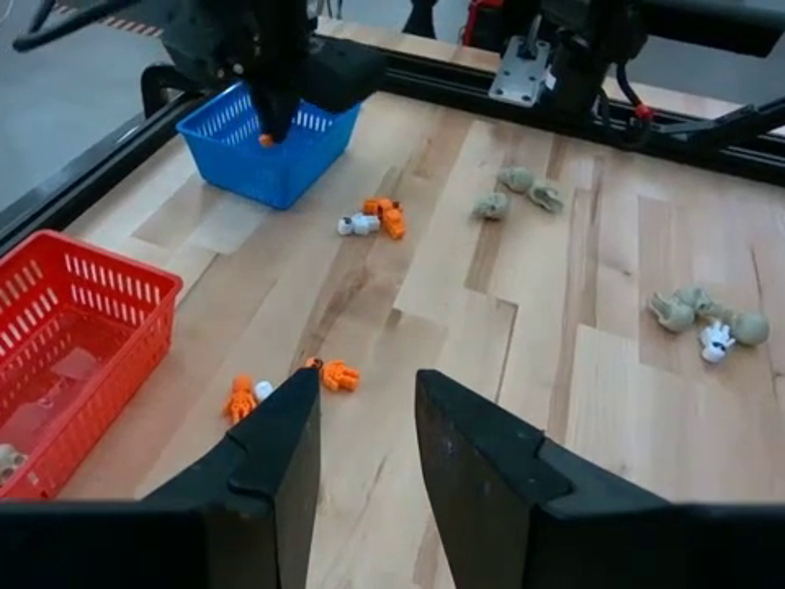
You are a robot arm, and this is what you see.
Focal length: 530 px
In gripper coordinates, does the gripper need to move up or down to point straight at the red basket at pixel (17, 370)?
down
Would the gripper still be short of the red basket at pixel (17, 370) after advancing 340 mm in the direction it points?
no
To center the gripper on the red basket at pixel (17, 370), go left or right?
left
